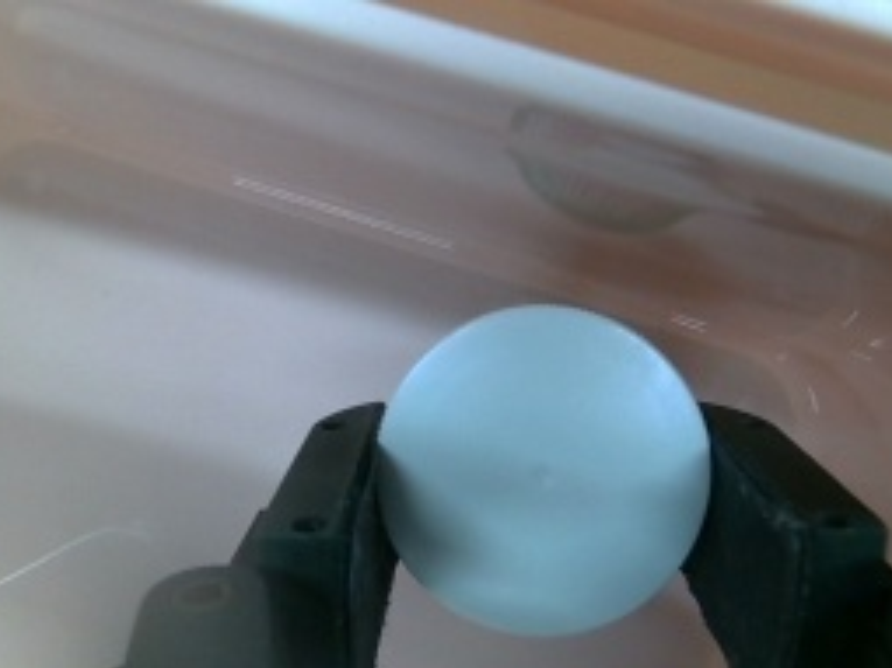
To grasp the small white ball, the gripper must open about 39 millimeters.
